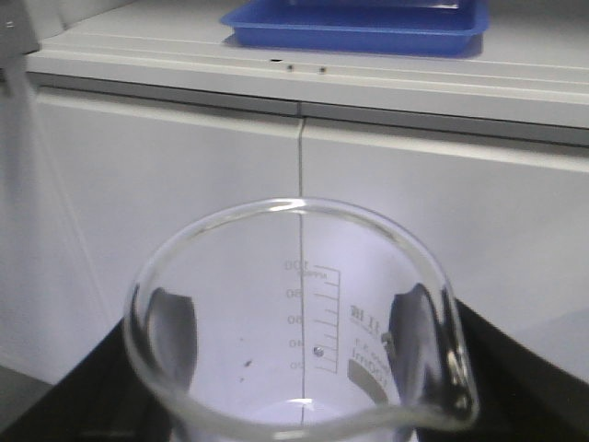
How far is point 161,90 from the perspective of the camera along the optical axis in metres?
0.60

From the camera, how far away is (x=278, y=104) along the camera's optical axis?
0.55 metres

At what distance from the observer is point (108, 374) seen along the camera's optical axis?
0.08 meters

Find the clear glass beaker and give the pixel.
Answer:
(299, 322)

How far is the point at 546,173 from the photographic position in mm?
474

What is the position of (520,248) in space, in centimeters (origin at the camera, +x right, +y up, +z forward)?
(25.8, -4.8, 52.6)

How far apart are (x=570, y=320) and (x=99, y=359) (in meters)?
0.61

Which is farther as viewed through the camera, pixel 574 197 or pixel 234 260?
pixel 574 197

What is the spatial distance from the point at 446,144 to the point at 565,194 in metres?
0.13

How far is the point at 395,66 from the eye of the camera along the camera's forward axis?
0.53 meters

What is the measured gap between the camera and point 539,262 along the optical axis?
52.8 cm

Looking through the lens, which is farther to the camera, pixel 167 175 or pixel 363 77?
pixel 167 175

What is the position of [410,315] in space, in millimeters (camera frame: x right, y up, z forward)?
(25, -24, 101)

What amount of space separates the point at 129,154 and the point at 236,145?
0.18 m

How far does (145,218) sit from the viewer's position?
28.40 inches

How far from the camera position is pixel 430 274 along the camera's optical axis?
9.9 cm

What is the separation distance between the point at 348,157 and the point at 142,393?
0.48 m

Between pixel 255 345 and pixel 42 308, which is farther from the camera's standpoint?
pixel 42 308
